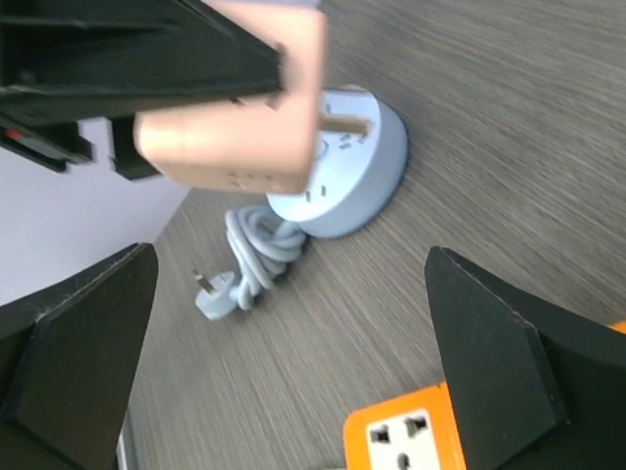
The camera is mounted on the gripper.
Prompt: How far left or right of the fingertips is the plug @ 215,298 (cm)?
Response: Left by 5.7 cm

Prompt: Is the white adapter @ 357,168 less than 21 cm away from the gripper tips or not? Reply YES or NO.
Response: YES

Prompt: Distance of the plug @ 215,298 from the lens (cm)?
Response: 36.7 cm

